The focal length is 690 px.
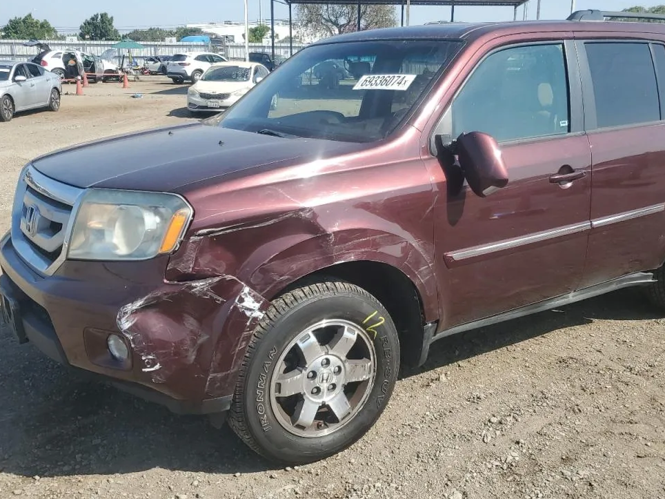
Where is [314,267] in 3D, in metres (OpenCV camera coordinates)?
(-0.07, 0.07, 2.88)

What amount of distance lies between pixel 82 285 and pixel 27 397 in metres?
1.28

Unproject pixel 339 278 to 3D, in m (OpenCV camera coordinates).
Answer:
(0.03, 0.13, 3.17)

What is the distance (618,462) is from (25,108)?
63.0 feet

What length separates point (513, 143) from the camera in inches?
138

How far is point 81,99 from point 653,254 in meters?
24.8

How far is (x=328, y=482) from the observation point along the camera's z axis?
2.99 metres

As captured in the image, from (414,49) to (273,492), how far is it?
7.56ft

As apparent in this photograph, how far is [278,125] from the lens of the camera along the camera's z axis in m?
3.76

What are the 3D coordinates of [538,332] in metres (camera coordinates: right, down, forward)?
(1.39, 0.56, 4.57)

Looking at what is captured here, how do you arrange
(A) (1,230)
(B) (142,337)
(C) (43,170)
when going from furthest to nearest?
(A) (1,230) > (C) (43,170) > (B) (142,337)

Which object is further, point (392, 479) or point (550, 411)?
point (550, 411)

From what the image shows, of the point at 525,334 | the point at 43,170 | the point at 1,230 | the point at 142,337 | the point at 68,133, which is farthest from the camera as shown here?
the point at 68,133

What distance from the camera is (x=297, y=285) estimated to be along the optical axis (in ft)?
9.67

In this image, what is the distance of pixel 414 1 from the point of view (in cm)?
3690

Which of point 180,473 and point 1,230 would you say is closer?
point 180,473

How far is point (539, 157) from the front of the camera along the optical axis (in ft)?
11.7

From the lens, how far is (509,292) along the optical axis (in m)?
3.65

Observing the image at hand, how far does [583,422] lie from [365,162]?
1.70m

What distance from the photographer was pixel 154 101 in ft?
82.8

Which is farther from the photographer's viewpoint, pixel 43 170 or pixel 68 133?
pixel 68 133

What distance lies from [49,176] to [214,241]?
1.04 metres

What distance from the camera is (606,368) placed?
399 centimetres
